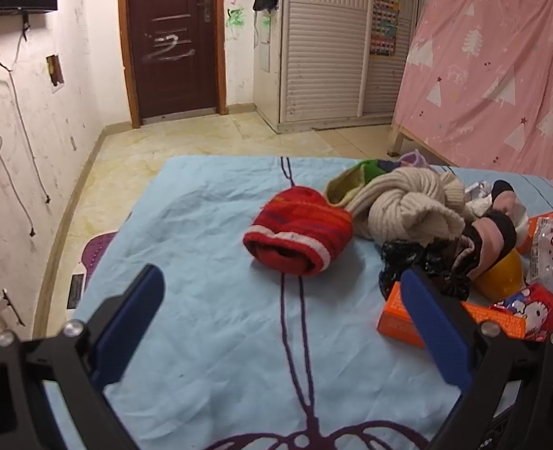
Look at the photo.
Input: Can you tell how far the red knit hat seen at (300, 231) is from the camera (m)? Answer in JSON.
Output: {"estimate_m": 0.185}
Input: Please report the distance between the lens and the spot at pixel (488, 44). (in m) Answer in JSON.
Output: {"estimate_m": 0.997}
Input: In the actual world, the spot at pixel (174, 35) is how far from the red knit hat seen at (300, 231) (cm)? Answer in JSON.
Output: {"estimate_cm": 252.4}
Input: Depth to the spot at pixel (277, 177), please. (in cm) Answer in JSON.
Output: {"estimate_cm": 28.9}
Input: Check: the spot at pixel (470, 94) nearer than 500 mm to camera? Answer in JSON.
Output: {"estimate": false}
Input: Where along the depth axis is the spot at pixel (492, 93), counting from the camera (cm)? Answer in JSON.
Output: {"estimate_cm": 108.5}
